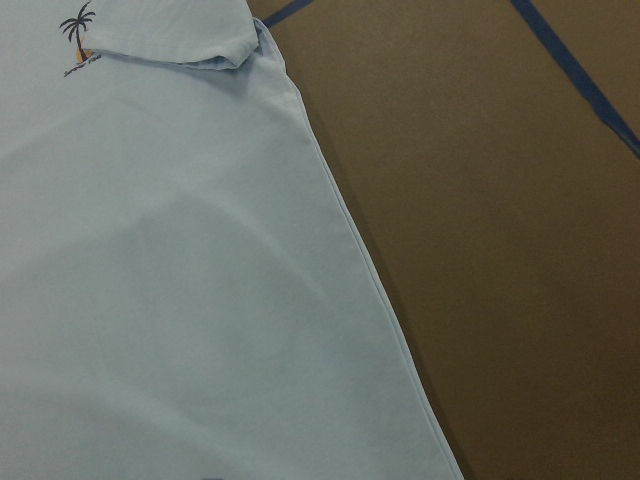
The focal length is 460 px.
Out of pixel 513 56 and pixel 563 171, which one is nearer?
pixel 563 171

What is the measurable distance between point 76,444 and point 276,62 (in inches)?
11.81

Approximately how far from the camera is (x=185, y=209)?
33.1cm

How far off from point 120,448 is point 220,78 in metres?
0.27

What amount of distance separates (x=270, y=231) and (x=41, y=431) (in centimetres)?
21.1

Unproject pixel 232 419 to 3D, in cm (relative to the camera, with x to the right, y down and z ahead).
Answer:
(-5.4, 11.0, 28.0)

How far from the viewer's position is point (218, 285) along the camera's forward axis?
307 mm

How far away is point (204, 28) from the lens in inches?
14.48

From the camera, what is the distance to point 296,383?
27.5 centimetres

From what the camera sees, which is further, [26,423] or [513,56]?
[26,423]

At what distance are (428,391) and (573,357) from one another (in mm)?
76

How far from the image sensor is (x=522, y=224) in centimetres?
26.2

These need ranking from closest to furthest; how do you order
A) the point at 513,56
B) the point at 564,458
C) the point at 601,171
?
the point at 564,458 → the point at 601,171 → the point at 513,56

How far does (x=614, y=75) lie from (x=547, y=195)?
0.270 feet

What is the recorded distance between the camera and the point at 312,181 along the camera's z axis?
1.005ft

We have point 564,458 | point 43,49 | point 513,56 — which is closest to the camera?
point 564,458

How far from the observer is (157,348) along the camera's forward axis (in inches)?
12.08

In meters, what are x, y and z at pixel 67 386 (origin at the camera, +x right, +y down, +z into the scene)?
(-0.176, 0.103, 0.320)

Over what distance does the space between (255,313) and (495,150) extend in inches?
7.01

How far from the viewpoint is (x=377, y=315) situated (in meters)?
0.27

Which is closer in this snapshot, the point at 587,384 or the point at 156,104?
the point at 587,384

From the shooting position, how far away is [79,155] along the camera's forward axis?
14.74 inches

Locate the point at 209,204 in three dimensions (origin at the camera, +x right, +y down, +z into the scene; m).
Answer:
(-0.079, -0.024, 0.326)
